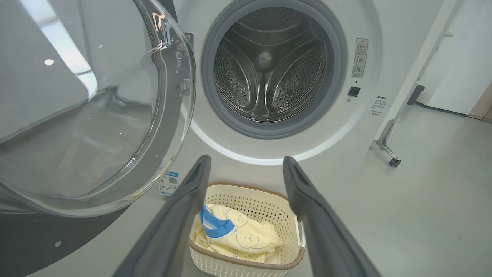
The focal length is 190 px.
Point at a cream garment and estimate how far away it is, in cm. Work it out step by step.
Position in the image: (243, 239)
Edges: (201, 223), (277, 246)
Span in pixels = sqrt((277 - 201)^2 + (246 - 223)^2) = 79 px
Physical span: about 20.2 cm
Distance from the camera = focal length * physical span / span in pixels = 190 * 20.2 / 79 = 48.6 cm
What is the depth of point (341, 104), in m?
0.446
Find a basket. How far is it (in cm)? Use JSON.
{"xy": [258, 202], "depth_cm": 57.5}
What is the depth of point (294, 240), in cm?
46.0
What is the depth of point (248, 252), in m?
0.462
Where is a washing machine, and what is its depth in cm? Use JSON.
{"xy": [274, 112], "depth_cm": 51.1}
